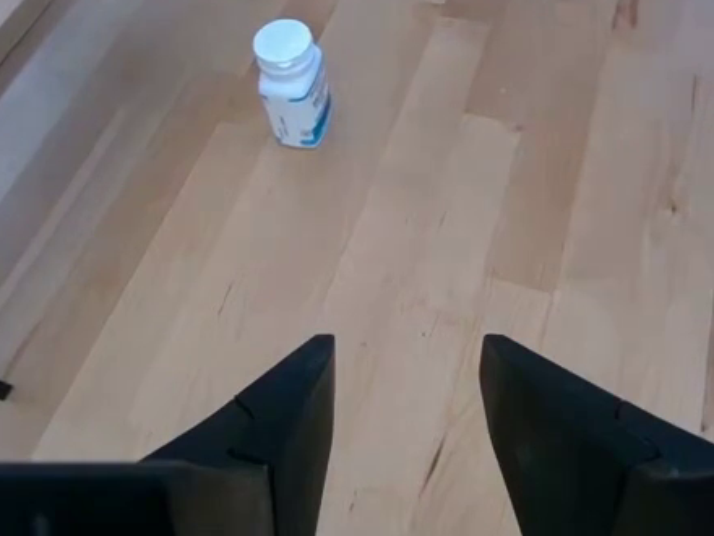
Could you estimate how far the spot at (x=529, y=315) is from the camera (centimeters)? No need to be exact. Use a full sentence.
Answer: In this image, the depth of the spot at (x=529, y=315) is roughly 33 cm.
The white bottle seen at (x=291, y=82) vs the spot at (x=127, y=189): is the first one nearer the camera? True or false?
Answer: true
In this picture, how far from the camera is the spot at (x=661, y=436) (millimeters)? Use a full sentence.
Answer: The spot at (x=661, y=436) appears at a camera distance of 65 mm.
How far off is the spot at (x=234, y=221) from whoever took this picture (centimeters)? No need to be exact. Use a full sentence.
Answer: The spot at (x=234, y=221) is at a depth of 39 cm.
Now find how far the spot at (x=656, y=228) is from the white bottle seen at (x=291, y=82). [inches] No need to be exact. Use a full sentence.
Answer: distance from the white bottle seen at (x=291, y=82) to the spot at (x=656, y=228) is roughly 10 in
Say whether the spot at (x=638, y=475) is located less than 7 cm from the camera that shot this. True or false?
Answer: true
